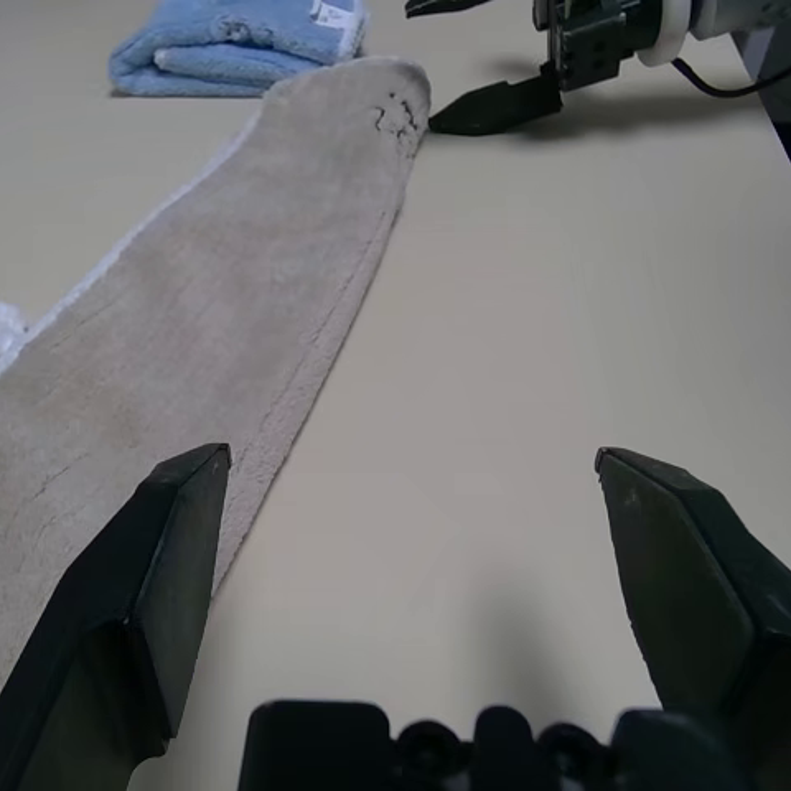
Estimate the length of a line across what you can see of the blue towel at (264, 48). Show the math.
Real span: about 18.1 cm
Edges: (116, 48), (360, 48)
Apparent span = 360 - 116 = 244 px
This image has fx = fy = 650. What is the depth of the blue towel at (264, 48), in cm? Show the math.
Distance = focal length * real span / apparent span = 650 * 18.1 / 244 = 48.2 cm
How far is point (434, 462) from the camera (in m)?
0.21
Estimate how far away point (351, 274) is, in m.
0.28
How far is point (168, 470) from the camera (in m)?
0.10
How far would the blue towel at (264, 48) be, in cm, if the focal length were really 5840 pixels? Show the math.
Distance = focal length * real span / apparent span = 5840 * 18.1 / 244 = 433.2 cm
